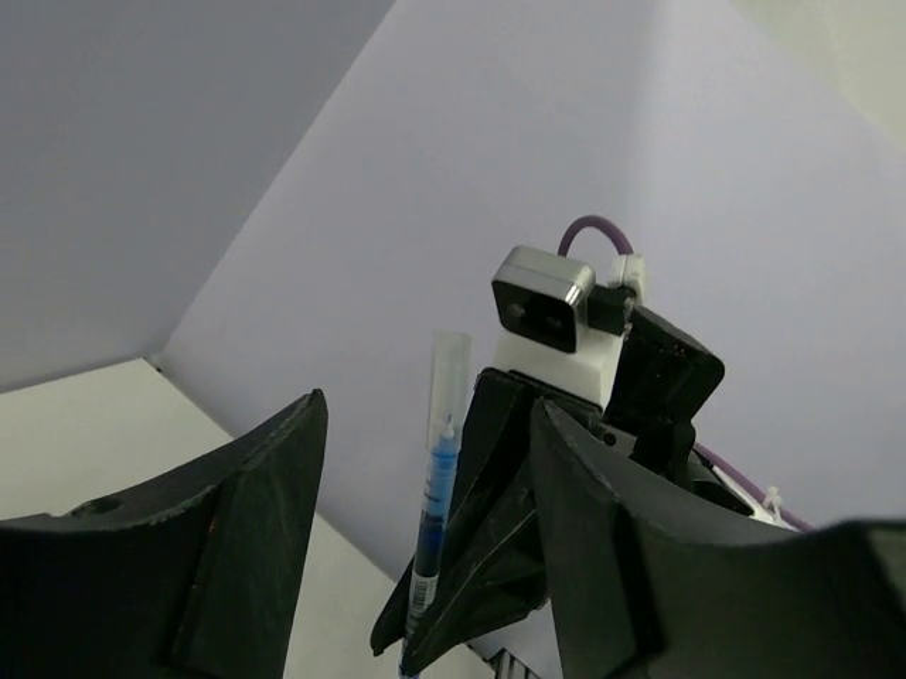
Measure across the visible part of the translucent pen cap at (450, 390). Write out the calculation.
True size ≈ 1.2 cm
Opposite edges: (431, 389), (468, 391)
Size in pixels = sqrt((468 - 431)^2 + (391 - 389)^2) = 37 px
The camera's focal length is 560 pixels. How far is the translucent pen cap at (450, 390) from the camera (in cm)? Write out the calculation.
Distance from the camera = focal length * true size / size in pixels = 560 * 1.2 / 37 = 18.2 cm
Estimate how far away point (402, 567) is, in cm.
86.0
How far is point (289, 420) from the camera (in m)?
0.119
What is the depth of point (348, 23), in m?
0.685
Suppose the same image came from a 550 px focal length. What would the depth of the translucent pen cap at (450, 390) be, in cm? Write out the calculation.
Distance from the camera = focal length * true size / size in pixels = 550 * 1.2 / 37 = 17.8 cm
